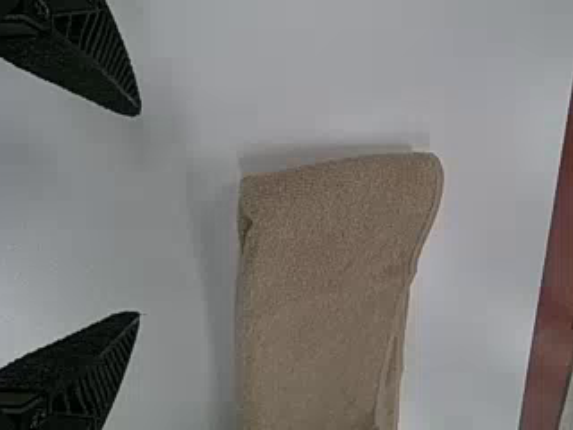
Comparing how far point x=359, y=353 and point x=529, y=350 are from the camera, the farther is point x=529, y=350.
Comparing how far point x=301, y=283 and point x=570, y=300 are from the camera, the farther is point x=570, y=300.
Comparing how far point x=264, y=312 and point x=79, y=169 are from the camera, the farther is point x=264, y=312.
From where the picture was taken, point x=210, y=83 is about 24 cm away.
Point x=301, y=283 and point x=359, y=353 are 11 cm apart.
